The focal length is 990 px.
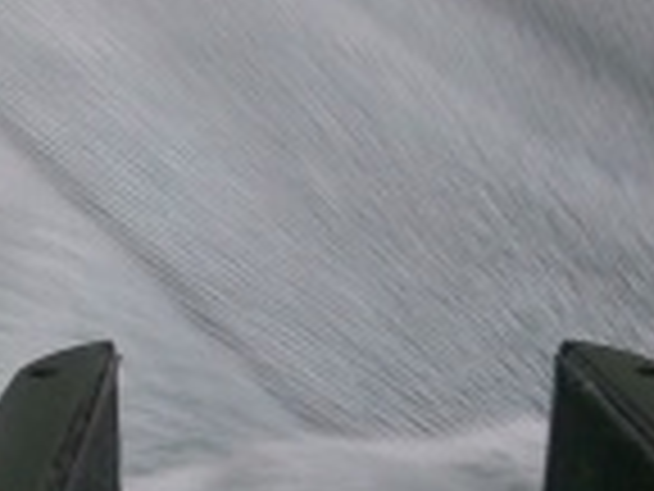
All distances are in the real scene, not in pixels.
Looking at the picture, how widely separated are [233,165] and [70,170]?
0.097 feet

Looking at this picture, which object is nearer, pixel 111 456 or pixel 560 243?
pixel 111 456

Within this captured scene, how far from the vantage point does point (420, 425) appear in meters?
0.150

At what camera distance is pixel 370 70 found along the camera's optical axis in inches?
7.69

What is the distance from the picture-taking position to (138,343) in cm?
15.8

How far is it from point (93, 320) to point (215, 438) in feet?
0.104

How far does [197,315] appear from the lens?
0.162 metres

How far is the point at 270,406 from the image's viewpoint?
154 mm

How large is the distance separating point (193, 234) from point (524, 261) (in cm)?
5.7

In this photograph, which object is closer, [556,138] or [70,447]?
[70,447]

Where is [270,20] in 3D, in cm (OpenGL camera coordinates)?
(-1.2, 4.4, -20.1)

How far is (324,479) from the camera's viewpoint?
0.394 feet

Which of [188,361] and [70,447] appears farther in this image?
[188,361]

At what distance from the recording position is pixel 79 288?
0.163m

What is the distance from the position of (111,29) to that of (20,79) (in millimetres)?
21

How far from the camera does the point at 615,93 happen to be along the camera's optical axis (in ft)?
0.638

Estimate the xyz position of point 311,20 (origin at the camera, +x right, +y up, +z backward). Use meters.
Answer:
(-0.004, 0.044, -0.202)

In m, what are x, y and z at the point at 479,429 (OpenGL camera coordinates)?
(0.022, -0.027, -0.146)

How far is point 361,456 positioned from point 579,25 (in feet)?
0.364

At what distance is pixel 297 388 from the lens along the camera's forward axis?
0.156 meters

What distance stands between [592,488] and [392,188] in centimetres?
9.0
